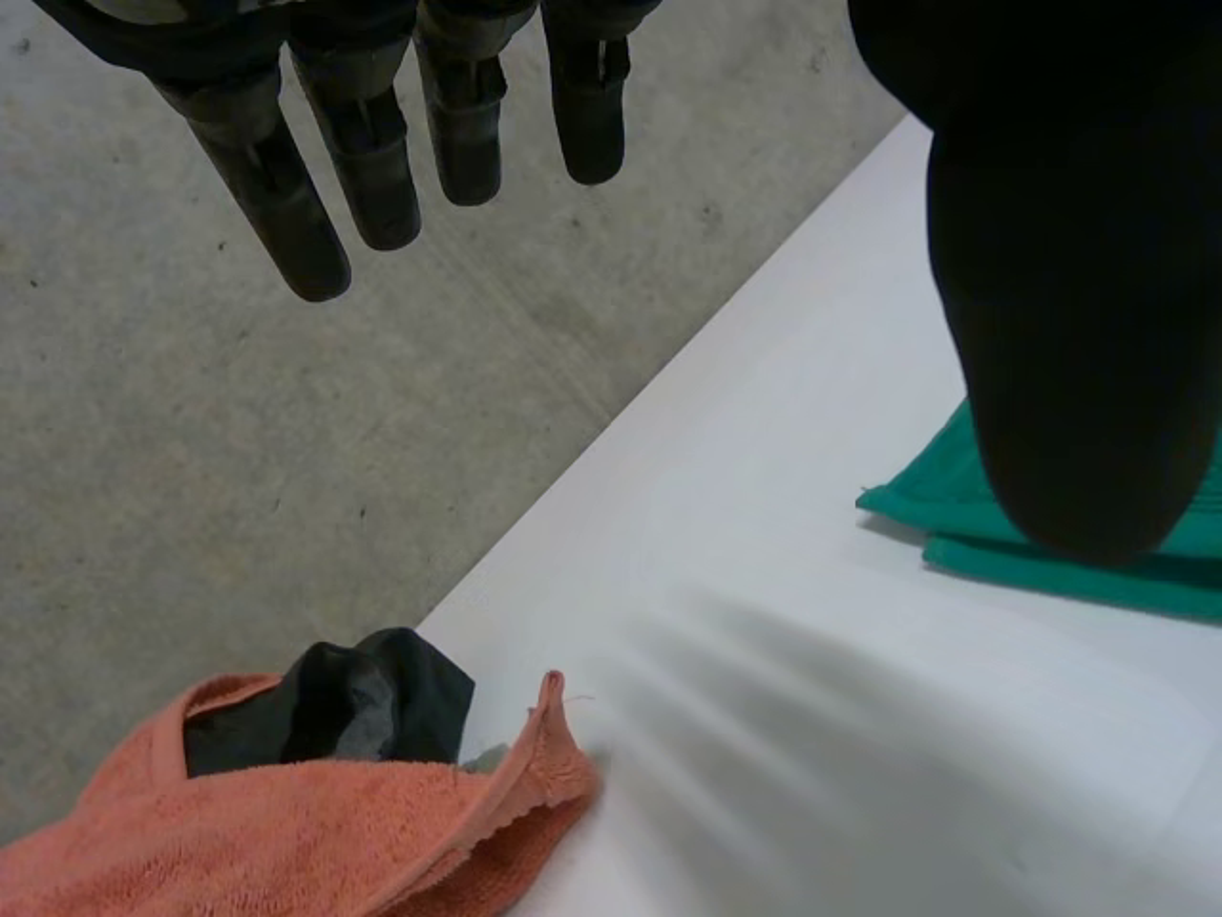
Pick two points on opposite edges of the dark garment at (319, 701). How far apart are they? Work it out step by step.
True size ≈ 12.4 cm
Endpoints: (233, 706), (471, 693)
Apparent size = √((471 − 233)² + (706 − 693)²) = 238 px
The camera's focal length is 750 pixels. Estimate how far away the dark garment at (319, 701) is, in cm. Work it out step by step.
Distance = focal length × true size ÷ apparent size = 750 × 12.4 ÷ 238 = 39.1 cm
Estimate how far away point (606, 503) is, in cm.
53.5
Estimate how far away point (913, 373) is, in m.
0.368
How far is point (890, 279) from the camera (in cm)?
47.8
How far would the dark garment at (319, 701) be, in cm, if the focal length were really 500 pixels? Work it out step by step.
Distance = focal length × true size ÷ apparent size = 500 × 12.4 ÷ 238 = 26.1 cm
